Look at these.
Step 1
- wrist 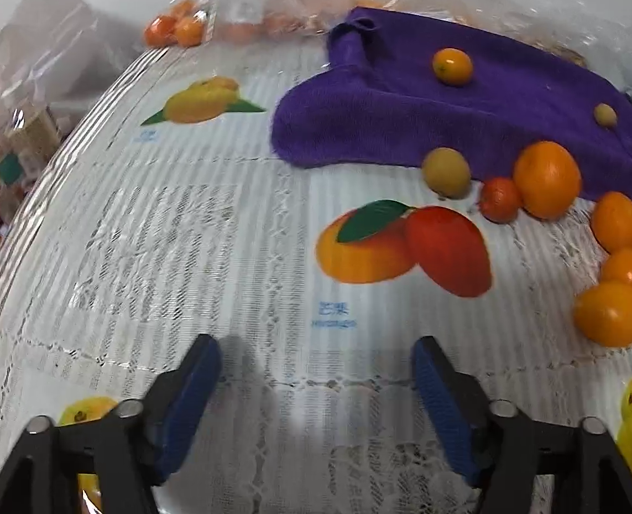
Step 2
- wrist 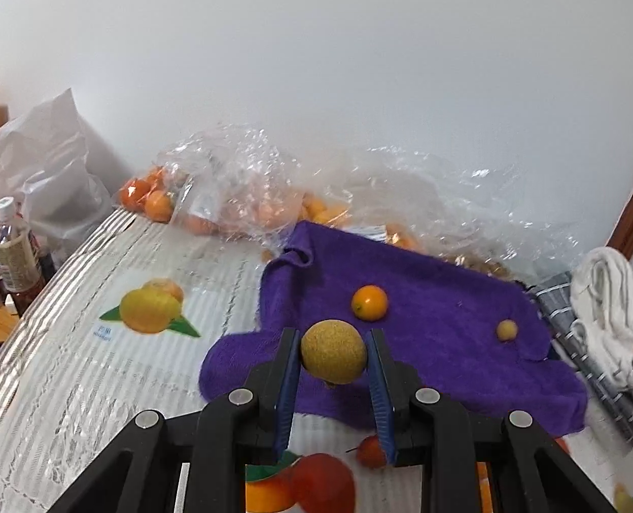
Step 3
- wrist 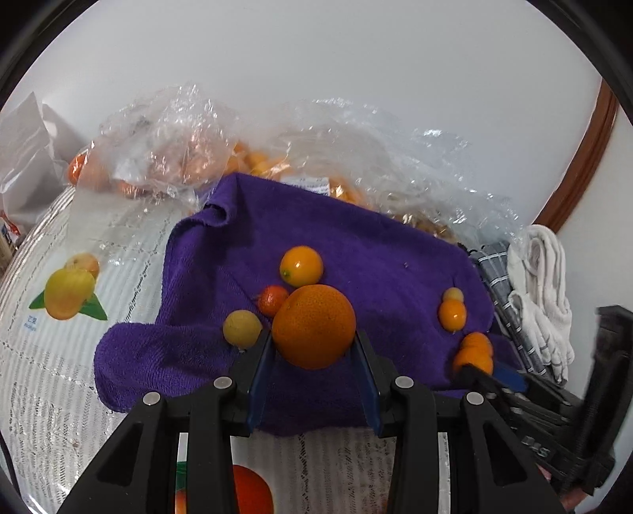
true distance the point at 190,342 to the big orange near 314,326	2.7 inches
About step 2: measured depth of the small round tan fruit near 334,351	4.3 inches
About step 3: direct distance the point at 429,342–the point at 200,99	13.7 inches
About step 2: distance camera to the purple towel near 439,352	11.1 inches
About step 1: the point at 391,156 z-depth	7.0 inches
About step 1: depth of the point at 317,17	10.4 inches
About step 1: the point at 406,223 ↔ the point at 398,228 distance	0.2 inches
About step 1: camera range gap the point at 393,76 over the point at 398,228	3.0 inches
